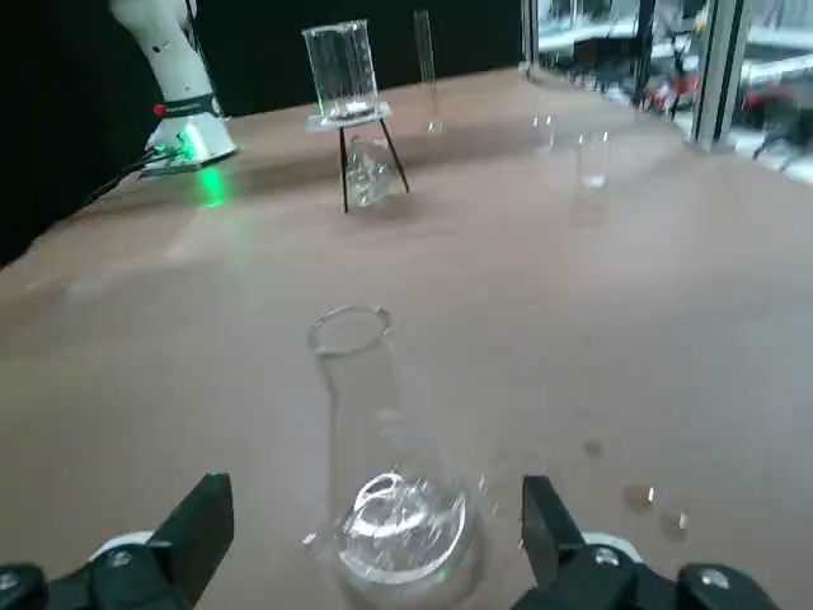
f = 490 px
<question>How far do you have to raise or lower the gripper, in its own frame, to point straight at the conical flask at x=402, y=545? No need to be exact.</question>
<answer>It's 0.09 metres down in the gripper's frame.</answer>
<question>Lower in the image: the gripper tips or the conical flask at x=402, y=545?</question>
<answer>In the image, the conical flask at x=402, y=545 appears lower than the gripper tips.</answer>
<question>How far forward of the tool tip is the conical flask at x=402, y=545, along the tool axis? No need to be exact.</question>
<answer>I'd say 0.11 metres.</answer>
